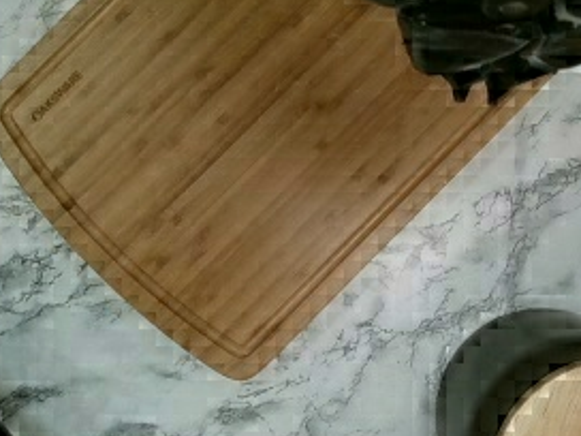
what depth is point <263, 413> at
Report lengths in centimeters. The distance between the lens and point <263, 413> is 51.4 cm.
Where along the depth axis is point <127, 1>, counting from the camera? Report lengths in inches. The range from the camera to point <127, 1> is 20.4 in.
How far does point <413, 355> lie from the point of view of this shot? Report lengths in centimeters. From the lens, point <413, 355> is about 50.4 cm away.
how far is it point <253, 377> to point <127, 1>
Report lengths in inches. Between point <253, 377> and point <127, 1>, the distance is 11.9 in.
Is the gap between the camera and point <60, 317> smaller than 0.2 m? no
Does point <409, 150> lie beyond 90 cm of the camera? no
